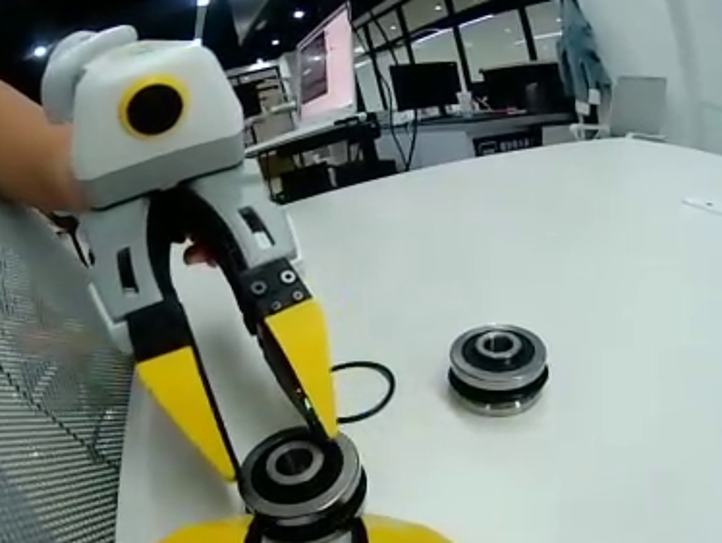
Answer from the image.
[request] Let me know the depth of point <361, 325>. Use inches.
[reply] Approx. 9.5 inches
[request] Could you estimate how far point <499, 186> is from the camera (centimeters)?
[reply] Approx. 51.0 centimeters
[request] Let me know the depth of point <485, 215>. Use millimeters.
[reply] Approx. 409 millimeters
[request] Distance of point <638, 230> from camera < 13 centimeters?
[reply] Nope
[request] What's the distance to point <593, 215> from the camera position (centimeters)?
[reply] Approx. 36.5 centimeters
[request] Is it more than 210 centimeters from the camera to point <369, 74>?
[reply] Yep
